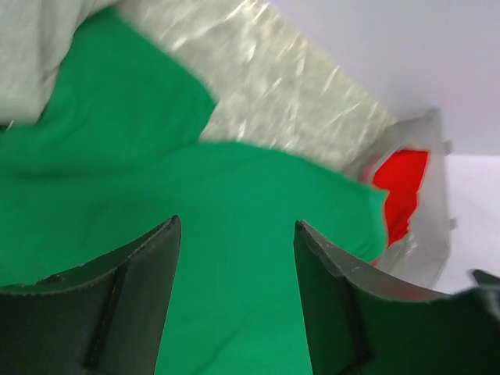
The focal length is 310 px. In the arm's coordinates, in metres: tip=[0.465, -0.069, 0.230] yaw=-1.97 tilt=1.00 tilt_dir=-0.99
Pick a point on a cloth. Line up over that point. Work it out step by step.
Cloth: at (113, 163)
Where the gripper would land: (107, 187)
Gap right in the image ≈ 0.007 m
Gap up in the image ≈ 0.024 m
Image right, in the arm's axes = (cos(yaw), sin(yaw)) = (cos(-1.97), sin(-1.97)) = (-0.389, -0.921)
Image up, in the arm's axes = (-sin(yaw), cos(yaw)) = (0.921, -0.389)
Move = gap right × image right + gap up × image up = 0.007 × (-0.389, -0.921) + 0.024 × (0.921, -0.389) = (0.019, -0.016) m
Target = tip + move = (0.465, -0.069) + (0.019, -0.016) = (0.484, -0.085) m
Distance to move = √(0.019² + (-0.016)²) = 0.025 m
Already lined up (within 0.02 m)? 0.025 ≥ 0.02, so no
